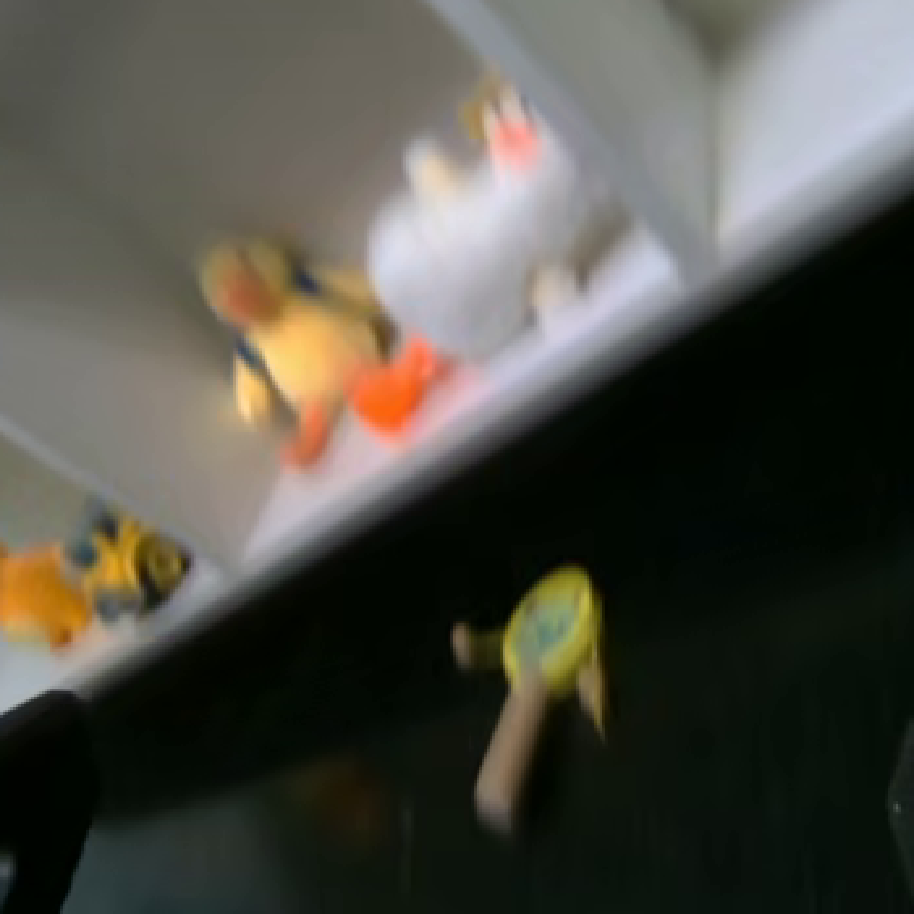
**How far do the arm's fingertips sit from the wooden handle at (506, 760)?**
About 23.8 cm straight-line.

